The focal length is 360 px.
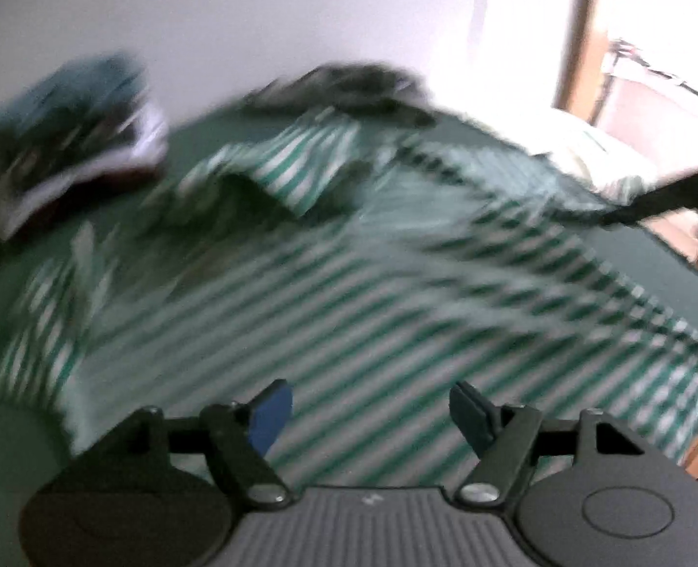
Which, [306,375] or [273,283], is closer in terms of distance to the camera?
[306,375]

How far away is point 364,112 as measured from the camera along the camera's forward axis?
0.594 metres

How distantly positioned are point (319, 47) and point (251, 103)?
210 millimetres

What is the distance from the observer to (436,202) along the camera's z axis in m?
0.390

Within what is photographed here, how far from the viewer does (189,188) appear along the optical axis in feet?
1.037

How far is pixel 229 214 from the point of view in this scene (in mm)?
332

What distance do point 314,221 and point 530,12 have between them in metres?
1.183

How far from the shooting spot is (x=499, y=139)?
549 millimetres

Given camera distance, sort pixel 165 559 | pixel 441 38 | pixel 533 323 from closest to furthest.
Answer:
pixel 165 559
pixel 533 323
pixel 441 38

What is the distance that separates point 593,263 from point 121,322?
1.537ft

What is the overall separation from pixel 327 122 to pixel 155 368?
1.247 ft

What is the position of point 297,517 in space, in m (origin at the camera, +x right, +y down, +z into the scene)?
(-0.010, 0.042, 0.056)

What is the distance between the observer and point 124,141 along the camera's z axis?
0.384m

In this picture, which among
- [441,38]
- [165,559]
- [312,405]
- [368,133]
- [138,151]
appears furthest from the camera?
[441,38]

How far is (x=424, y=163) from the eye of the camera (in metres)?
0.441

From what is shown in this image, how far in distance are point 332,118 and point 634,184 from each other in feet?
3.394

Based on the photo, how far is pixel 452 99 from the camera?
3.137 ft

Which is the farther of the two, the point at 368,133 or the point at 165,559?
the point at 368,133

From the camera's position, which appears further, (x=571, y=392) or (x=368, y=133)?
(x=368, y=133)

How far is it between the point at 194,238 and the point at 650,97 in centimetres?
292.7

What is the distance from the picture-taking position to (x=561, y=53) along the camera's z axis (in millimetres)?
1074

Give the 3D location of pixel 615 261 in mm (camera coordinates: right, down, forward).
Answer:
(303, -29, 336)

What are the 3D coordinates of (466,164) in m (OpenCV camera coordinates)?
(0.157, -0.163, 0.460)
